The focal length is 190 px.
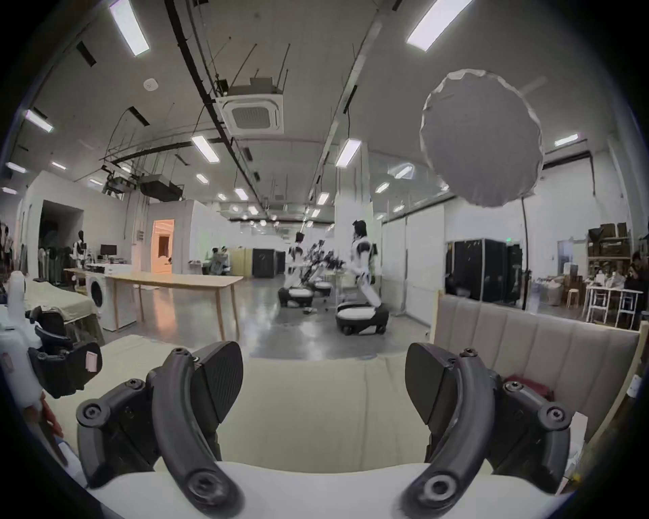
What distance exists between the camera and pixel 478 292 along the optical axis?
2.959 metres

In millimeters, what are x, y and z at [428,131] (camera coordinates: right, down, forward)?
(689, -848, 963)

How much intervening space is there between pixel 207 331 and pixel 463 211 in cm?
859.3

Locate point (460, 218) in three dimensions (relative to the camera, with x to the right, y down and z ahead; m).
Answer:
(5.422, -1.650, 6.289)

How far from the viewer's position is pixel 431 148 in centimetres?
101.6

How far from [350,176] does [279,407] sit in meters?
6.449

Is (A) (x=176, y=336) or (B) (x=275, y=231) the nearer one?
(A) (x=176, y=336)

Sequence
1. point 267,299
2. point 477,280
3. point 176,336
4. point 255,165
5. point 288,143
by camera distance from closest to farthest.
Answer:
1. point 176,336
2. point 477,280
3. point 267,299
4. point 288,143
5. point 255,165

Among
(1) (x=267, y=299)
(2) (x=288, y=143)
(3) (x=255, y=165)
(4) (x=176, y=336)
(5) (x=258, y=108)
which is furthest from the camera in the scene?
(3) (x=255, y=165)

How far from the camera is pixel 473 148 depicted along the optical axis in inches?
29.61

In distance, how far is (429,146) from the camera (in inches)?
40.18

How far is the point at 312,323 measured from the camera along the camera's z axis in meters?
2.857

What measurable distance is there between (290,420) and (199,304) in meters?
3.995

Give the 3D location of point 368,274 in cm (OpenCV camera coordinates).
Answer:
(58.1, 19.6, 249.6)

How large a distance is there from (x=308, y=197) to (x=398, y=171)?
420.7cm

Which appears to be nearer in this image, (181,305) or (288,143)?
(181,305)

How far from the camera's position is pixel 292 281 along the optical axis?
3.798 m

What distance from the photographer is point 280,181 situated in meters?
8.564

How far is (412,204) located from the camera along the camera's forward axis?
8.713 meters

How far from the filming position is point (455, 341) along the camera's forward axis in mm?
785

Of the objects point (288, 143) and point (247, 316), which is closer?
point (247, 316)

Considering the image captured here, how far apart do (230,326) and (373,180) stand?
7700 mm

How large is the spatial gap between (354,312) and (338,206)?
171.82 inches
